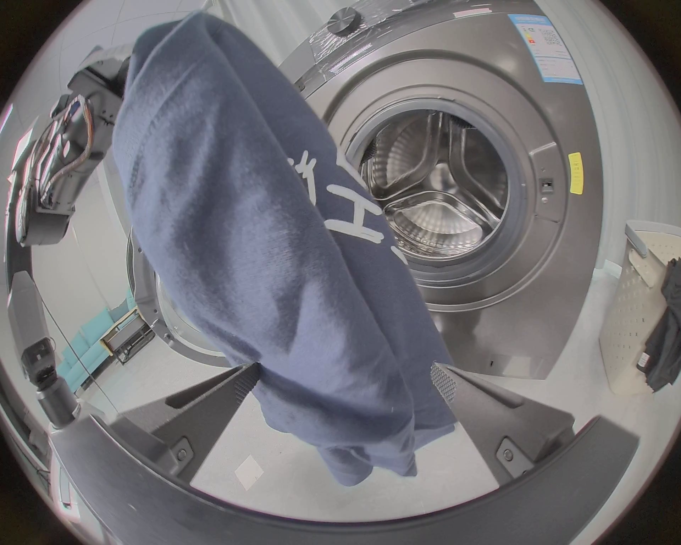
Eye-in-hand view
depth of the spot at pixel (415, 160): 474 mm.
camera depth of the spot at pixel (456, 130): 362 mm.
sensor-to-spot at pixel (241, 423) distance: 478 mm.
